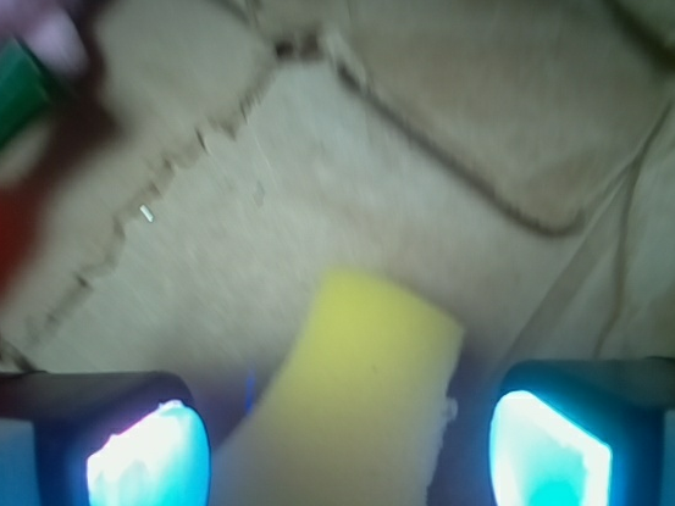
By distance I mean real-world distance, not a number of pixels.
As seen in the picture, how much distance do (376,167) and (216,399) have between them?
0.065 meters

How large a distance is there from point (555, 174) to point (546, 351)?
1.53 inches

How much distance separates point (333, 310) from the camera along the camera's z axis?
0.091 m

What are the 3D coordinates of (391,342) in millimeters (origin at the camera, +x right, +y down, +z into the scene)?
(12, 20, 89)

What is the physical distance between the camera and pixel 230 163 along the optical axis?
9.7 centimetres

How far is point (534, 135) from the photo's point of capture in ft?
0.294

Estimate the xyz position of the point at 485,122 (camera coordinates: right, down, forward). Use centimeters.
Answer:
(3.4, -3.0, 9.1)

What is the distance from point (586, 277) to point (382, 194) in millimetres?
48

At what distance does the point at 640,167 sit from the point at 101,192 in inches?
4.98

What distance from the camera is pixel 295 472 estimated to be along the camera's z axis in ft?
0.284

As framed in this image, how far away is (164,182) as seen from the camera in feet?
0.318

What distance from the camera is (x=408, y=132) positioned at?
9.4 centimetres

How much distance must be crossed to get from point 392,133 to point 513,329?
2.05 inches

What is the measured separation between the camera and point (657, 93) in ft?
0.287

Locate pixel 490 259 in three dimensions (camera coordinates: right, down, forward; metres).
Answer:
(0.034, 0.001, 0.089)

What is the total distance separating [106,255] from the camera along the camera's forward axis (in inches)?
3.73

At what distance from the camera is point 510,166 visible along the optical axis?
8.9 cm
